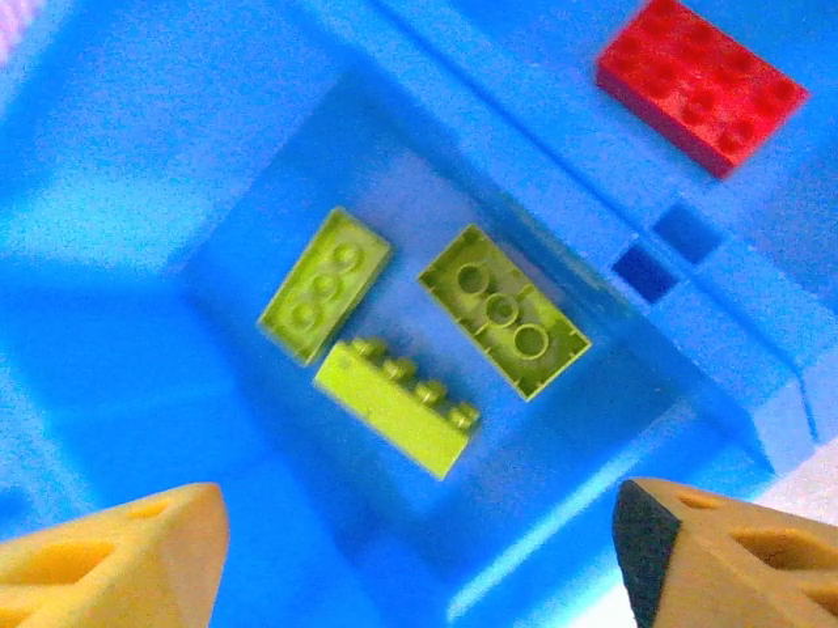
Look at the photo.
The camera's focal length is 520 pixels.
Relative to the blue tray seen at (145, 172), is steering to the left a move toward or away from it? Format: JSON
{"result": "toward"}

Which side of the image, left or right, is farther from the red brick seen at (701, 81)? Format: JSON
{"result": "left"}

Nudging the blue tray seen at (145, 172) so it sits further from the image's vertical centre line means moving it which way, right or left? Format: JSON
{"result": "left"}

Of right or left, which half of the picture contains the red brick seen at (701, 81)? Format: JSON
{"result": "right"}

